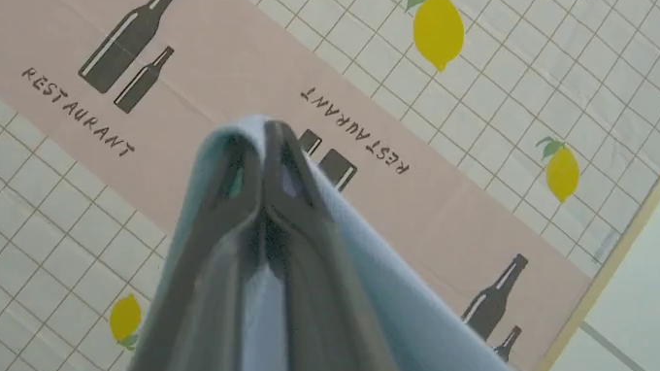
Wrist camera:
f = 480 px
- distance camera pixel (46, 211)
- around 523 mm
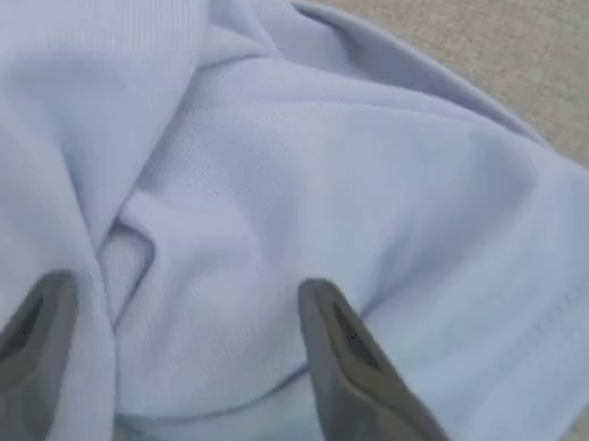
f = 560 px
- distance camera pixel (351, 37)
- around 175 mm
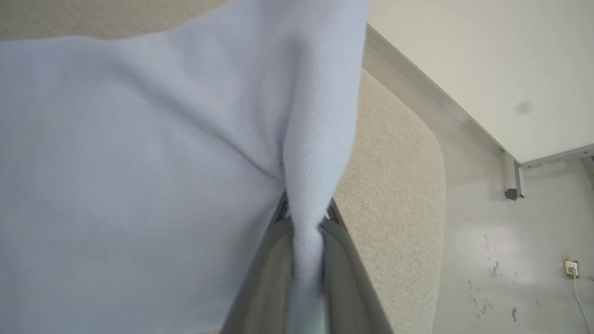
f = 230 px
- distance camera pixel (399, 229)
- around 275 mm
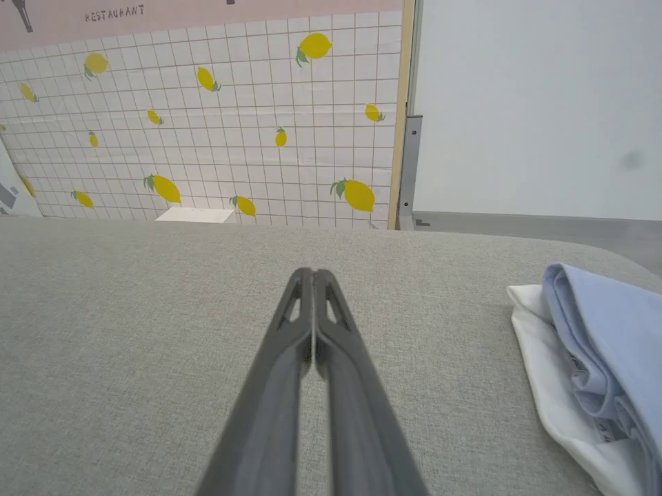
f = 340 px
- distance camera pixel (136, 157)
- around 892 mm
